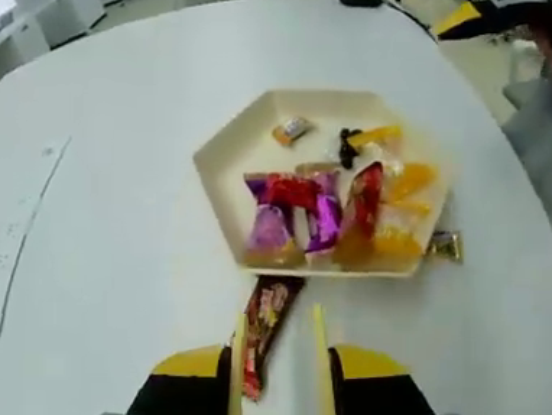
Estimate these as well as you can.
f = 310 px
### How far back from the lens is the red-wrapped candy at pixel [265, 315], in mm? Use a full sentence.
The z-distance from the camera to the red-wrapped candy at pixel [265, 315] is 195 mm.

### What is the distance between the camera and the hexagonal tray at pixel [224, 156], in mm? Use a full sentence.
The distance from the camera to the hexagonal tray at pixel [224, 156] is 276 mm.

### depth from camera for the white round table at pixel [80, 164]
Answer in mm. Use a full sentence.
The camera depth at the white round table at pixel [80, 164] is 320 mm.

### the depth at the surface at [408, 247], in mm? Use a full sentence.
Relative to the camera, the surface at [408, 247] sits at a depth of 190 mm.

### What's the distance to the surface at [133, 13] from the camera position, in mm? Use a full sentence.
Along the camera's viewing axis, the surface at [133, 13] is 3045 mm out.

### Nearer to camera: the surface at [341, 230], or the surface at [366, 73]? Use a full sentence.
Comparing how far the surface at [341, 230] and the surface at [366, 73] are from the camera, the nearer is the surface at [341, 230].

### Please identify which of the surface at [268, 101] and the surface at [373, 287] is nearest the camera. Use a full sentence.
Comparing how far the surface at [268, 101] and the surface at [373, 287] are from the camera, the nearer is the surface at [373, 287].

